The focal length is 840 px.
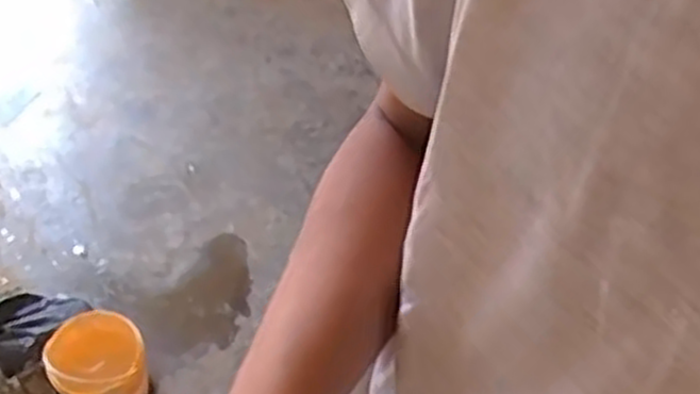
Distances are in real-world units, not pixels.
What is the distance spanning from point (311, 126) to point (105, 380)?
60.4 centimetres

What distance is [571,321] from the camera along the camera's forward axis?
29.8cm

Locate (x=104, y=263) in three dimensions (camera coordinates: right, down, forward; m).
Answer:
(-0.472, 0.128, 1.601)

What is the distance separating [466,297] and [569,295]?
0.056 metres

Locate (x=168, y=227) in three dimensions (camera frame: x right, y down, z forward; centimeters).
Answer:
(-36.3, 6.1, 166.8)

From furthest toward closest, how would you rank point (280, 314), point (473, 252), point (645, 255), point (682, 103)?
point (280, 314) → point (473, 252) → point (645, 255) → point (682, 103)

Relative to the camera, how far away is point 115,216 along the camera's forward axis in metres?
1.670

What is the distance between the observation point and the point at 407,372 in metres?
0.389

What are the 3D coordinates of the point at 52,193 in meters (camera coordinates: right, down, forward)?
(-0.603, -0.007, 1.677)

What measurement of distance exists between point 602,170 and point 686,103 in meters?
0.038

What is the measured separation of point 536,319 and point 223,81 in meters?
1.487

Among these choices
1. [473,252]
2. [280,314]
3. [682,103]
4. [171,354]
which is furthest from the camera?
[171,354]

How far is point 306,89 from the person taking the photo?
1.777 meters

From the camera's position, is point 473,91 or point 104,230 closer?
point 473,91

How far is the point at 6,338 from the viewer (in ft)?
4.591

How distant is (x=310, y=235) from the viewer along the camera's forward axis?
1.328 ft

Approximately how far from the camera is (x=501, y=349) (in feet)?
1.098

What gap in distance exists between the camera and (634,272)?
266mm

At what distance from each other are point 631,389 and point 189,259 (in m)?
1.384

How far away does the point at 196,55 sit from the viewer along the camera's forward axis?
1.839 meters

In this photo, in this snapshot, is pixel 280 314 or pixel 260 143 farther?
pixel 260 143

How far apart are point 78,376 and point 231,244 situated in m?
0.400

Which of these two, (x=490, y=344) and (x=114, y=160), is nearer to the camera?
(x=490, y=344)
